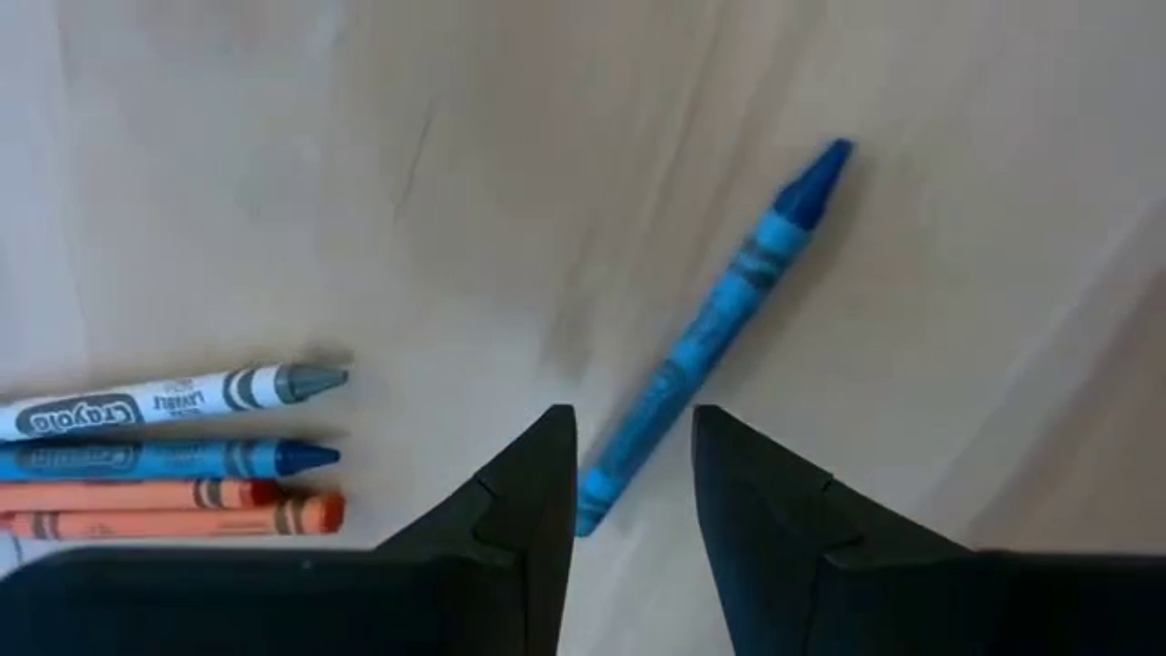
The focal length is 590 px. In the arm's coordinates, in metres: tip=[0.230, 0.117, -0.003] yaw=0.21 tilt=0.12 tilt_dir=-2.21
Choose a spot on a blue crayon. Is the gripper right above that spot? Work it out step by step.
Blue crayon: pixel (727, 325)
Where the gripper would land: (641, 416)
Gap right in the image ≈ 0.015 m
Gap up in the image ≈ 0.020 m
Image right, in the arm's axes = (cos(yaw), sin(yaw)) = (cos(0.21), sin(0.21)) = (0.978, 0.208)
Image up, in the arm's axes = (-sin(yaw), cos(yaw)) = (-0.208, 0.978)
Move = gap right × image right + gap up × image up = 0.015 × (0.978, 0.208) + 0.020 × (-0.208, 0.978) = (0.011, 0.023) m
New position = tip + move = (0.230, 0.117) + (0.011, 0.023) = (0.241, 0.140) m
Length of the move = √(0.011² + 0.023²) = 0.025 m
Lined up (within 0.02 m)? 0.025 ≥ 0.02, so no
